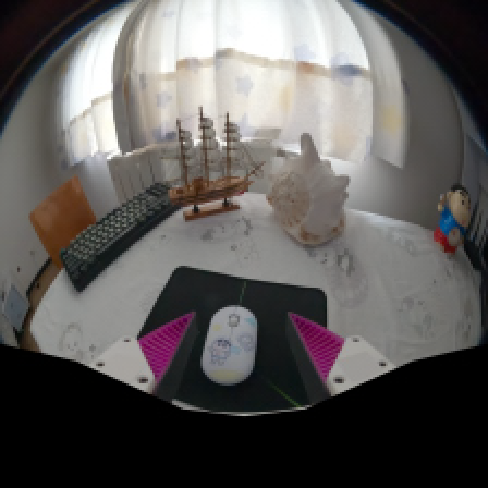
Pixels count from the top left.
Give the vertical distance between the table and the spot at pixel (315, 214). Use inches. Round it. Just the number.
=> 2
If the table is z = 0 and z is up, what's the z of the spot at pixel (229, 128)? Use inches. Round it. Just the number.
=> 8
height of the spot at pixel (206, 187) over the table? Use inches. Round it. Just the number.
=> 3
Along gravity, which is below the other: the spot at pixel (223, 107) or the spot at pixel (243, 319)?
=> spot at pixel (243, 319)
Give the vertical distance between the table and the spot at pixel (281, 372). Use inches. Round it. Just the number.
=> 0
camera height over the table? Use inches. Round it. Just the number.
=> 9
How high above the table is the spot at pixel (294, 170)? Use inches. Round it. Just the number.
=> 5
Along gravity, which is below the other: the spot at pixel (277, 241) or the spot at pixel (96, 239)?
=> spot at pixel (277, 241)
